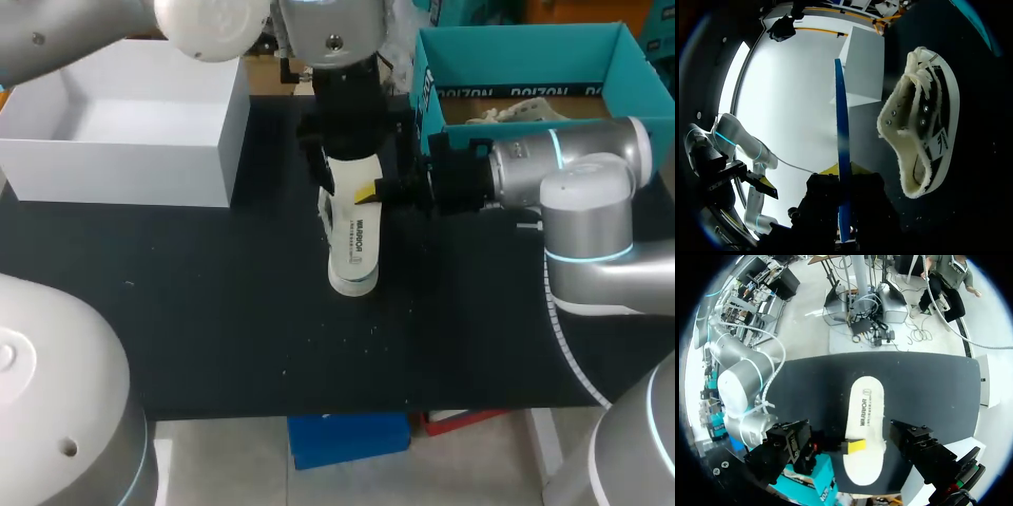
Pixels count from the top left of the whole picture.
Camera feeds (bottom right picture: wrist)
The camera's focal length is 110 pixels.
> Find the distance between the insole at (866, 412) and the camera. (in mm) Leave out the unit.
201
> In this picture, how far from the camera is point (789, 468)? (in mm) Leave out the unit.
259
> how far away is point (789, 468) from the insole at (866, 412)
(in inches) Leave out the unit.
13.6
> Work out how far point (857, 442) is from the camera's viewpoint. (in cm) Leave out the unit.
18.1
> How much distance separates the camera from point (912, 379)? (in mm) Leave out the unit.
327
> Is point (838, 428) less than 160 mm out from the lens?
nope
